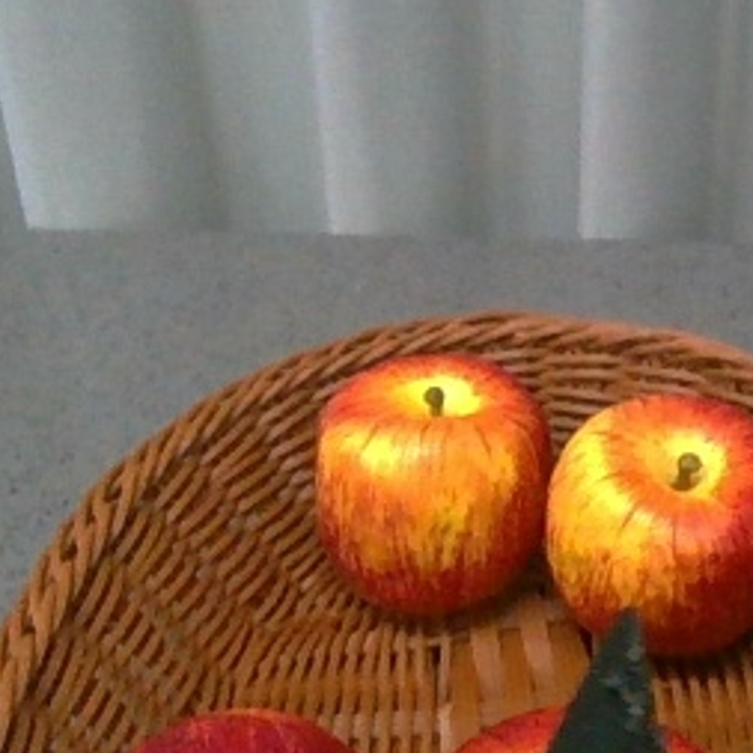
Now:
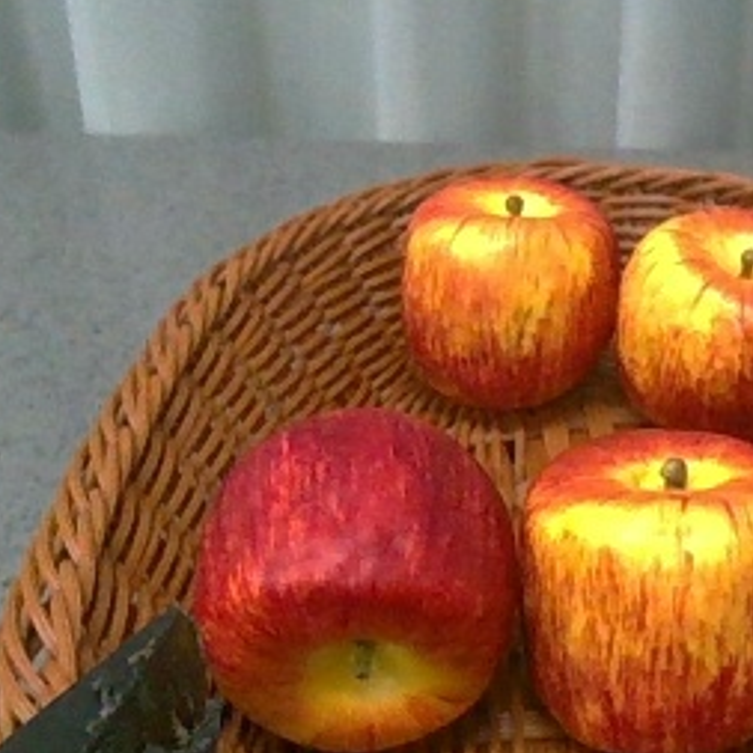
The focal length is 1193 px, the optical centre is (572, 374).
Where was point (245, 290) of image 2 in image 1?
[144, 498]
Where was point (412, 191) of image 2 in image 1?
[333, 361]
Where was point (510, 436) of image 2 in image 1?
[435, 640]
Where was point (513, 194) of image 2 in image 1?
[434, 383]
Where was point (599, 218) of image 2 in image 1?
[527, 409]
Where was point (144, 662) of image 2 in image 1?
on the gripper
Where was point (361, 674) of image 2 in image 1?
out of view
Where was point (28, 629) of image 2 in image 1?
out of view
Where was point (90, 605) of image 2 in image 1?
out of view
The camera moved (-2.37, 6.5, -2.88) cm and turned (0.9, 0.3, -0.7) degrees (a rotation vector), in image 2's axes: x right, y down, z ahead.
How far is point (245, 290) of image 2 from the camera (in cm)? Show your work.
Match in image 1: (144, 498)
Lens distortion: small
With the camera's turn undone = (144, 498) rotated by (-0.9, -0.3, 0.7) degrees = (135, 512)
Shift in y = 512 - 290 = 222 px
Pixels from centre = 512 - 374 = 138 px
Depth = (focal length * move down - pixels from centre * move ahead) / shift = (1193 * 6.5 - 138 * (-2.88)) / 222 = (7754.5 - (-397.44)) / 222 = 8151.94 / 222 = 36.7 cm
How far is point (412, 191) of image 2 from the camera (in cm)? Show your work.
Match in image 1: (333, 361)
Lens distortion: small
With the camera's turn undone = (333, 361) rotated by (-0.9, -0.3, 0.7) degrees = (327, 377)
Shift in y = 377 - 191 = 186 px
Pixels from centre = 377 - 374 = 3 px
Depth = (focal length * move down - pixels from centre * move ahead) / shift = (1193 * 6.5 - 3 * (-2.88)) / 186 = (7754.5 - (-8.64)) / 186 = 7763.14 / 186 = 41.7 cm
